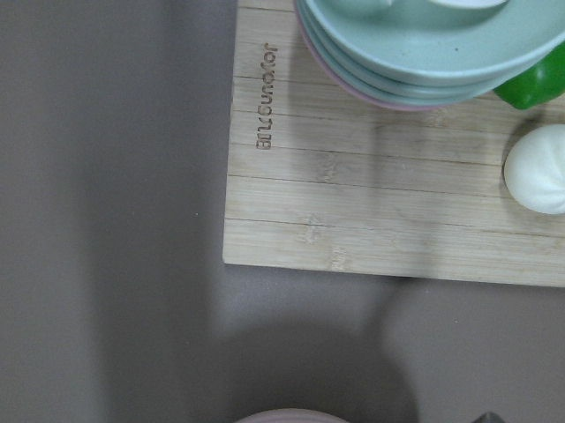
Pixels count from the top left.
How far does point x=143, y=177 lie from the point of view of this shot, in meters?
0.303 meters.
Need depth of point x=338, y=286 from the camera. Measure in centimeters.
31.6 centimeters.
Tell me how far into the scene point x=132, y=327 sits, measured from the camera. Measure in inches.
12.5 inches.
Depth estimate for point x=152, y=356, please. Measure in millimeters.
322 millimeters.
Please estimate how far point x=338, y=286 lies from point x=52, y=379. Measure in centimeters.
23.8 centimeters.
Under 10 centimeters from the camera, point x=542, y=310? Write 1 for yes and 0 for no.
0
